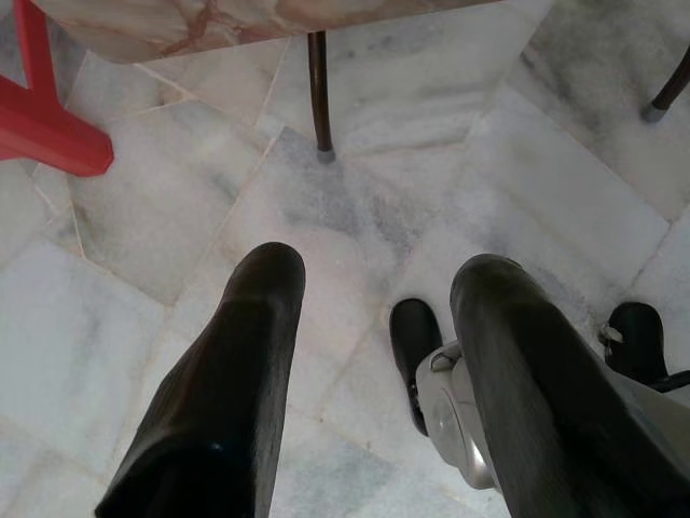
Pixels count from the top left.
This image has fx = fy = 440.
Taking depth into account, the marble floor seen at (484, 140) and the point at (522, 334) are 626 mm apart.
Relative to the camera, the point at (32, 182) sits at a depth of 703 mm.
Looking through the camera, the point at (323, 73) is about 525 mm away.
